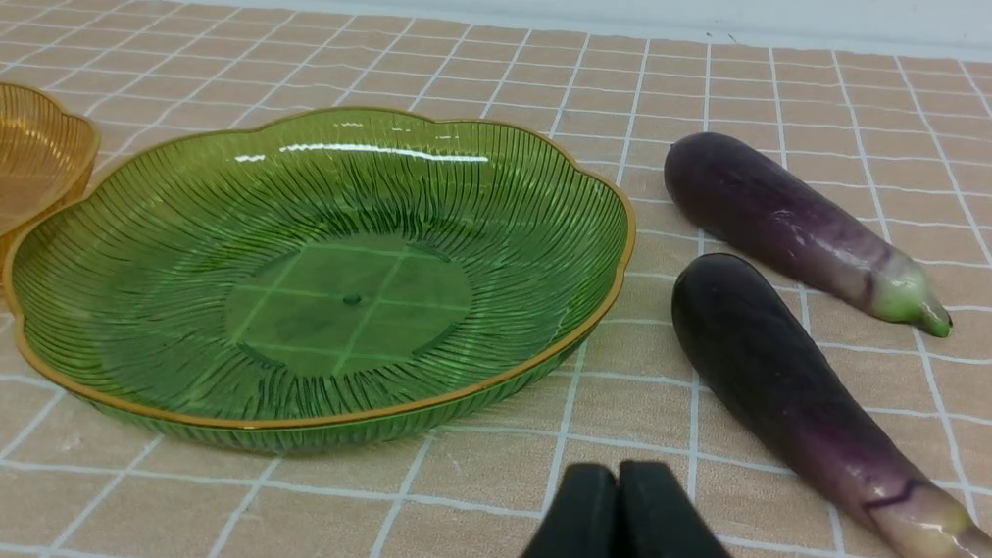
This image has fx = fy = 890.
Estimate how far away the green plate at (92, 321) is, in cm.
33.2
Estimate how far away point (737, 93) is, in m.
0.636
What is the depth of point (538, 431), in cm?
33.4
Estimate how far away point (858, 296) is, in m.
0.405
